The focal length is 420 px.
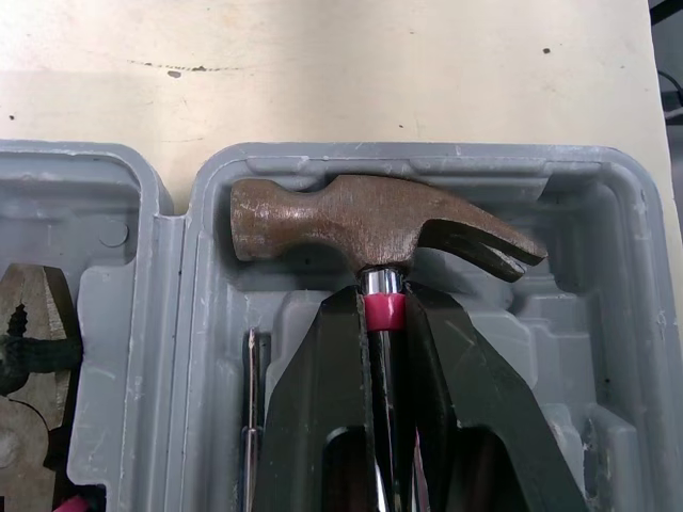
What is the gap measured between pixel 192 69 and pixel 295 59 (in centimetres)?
3.2

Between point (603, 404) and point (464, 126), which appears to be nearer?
point (603, 404)

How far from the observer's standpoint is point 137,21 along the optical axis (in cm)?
13.0

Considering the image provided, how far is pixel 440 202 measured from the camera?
0.320 ft

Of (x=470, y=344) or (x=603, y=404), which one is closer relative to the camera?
(x=470, y=344)

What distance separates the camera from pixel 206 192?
10.3 centimetres

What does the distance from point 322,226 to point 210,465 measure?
61 millimetres

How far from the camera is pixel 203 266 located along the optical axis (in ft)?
0.335

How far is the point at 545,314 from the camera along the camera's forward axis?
0.103 m

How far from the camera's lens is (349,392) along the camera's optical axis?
2.54 inches

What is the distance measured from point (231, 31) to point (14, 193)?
7.8cm

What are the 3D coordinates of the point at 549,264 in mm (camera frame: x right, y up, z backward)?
(54, -2, -111)

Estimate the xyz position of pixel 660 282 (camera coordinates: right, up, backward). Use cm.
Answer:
(7.4, -0.6, -9.7)

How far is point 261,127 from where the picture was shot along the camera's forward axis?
0.124 m

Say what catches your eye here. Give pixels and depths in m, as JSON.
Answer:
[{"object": "open grey plastic tool case", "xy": [427, 160], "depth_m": 0.104}, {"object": "brown-headed steel hammer", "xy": [374, 224], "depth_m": 0.097}]

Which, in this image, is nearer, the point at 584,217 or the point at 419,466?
the point at 419,466

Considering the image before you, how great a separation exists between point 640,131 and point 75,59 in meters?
0.175

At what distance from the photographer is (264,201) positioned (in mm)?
100
